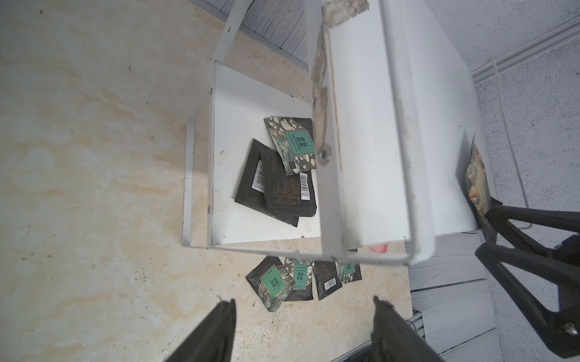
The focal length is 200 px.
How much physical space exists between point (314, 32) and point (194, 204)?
0.325m

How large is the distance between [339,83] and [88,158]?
35.7 cm

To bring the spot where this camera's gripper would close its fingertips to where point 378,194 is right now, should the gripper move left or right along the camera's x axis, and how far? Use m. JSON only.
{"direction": "right", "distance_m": 0.034}

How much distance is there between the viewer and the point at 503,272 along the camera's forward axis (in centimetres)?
14.8

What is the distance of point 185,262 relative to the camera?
32.3cm

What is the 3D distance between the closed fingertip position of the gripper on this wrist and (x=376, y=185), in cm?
6.3

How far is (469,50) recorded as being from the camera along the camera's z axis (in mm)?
582

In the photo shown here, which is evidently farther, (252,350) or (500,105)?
(500,105)

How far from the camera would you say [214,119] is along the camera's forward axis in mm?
224

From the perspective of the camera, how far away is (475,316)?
61.3 cm

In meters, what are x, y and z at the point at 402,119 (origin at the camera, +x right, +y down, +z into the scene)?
(0.030, -0.019, 0.057)

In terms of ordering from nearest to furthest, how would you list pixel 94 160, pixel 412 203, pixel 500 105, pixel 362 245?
1. pixel 412 203
2. pixel 362 245
3. pixel 94 160
4. pixel 500 105

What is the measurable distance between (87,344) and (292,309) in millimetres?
309

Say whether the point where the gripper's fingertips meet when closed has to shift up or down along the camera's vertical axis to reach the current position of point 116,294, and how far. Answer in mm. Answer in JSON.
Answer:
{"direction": "down", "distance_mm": 77}

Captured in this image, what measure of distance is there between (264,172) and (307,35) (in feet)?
0.525

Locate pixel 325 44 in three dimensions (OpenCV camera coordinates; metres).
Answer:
(0.012, -0.056, 0.082)

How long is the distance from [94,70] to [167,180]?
17.5 centimetres

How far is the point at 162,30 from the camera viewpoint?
1.177ft

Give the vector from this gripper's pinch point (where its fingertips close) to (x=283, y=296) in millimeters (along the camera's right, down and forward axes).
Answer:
(-27, 147, 316)

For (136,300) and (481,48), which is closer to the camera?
(136,300)

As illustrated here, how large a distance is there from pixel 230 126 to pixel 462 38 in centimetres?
68.8

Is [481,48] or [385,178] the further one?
[481,48]

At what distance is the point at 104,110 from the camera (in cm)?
29.4

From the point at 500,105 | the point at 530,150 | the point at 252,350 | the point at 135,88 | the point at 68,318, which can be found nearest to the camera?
the point at 68,318

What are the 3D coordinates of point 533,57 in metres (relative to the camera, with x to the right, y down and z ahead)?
(0.652, -0.351, 0.560)

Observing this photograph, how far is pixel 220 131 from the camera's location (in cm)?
22.6

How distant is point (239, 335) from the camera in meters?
0.353
